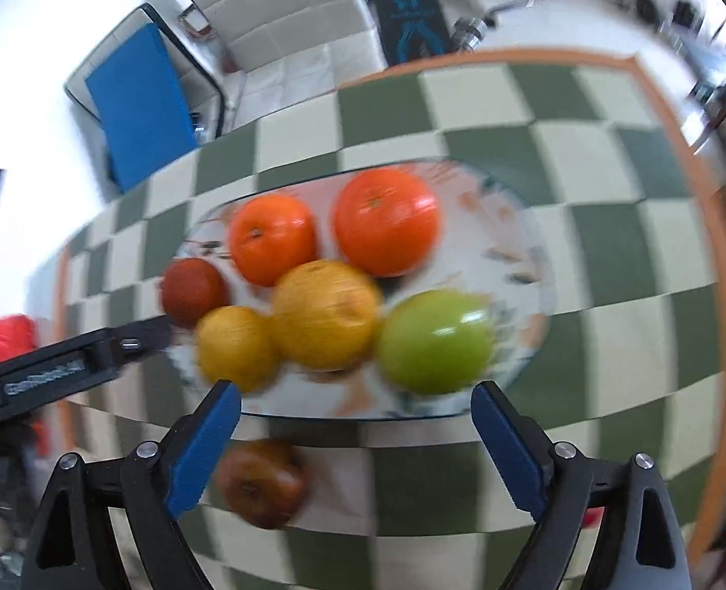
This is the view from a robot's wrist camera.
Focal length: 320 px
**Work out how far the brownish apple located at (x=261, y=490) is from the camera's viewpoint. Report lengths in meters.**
0.154 m

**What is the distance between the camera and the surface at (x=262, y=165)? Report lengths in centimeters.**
25.6 cm

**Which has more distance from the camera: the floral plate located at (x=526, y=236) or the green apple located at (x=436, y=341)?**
The floral plate

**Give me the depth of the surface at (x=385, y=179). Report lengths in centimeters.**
16.3 cm

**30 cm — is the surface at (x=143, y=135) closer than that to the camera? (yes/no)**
No

